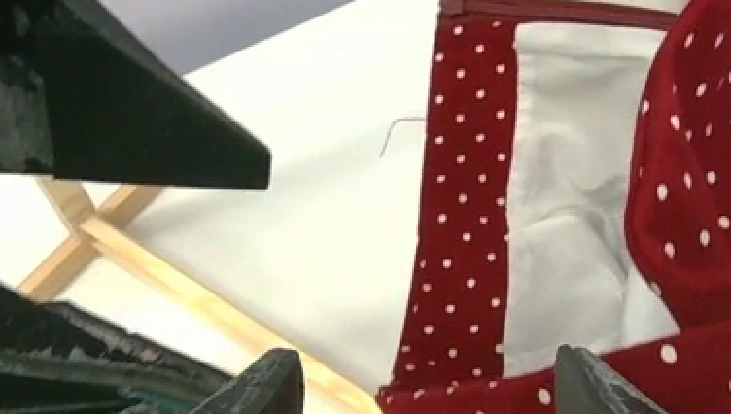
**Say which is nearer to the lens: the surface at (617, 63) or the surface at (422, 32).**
the surface at (617, 63)

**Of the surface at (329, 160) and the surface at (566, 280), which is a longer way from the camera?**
the surface at (329, 160)

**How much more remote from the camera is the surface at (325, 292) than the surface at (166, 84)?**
approx. 40.4 cm

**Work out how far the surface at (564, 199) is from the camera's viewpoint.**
approx. 28.9 cm

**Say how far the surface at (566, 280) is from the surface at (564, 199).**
approx. 3.0 cm

